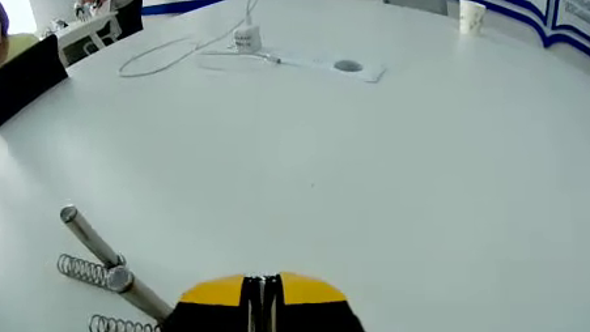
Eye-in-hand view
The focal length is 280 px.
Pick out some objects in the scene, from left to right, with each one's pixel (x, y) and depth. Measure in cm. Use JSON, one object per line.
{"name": "metal rod", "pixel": [71, 216], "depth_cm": 11.8}
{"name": "metal spring", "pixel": [92, 273], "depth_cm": 14.6}
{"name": "metal rod", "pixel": [121, 280], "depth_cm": 9.0}

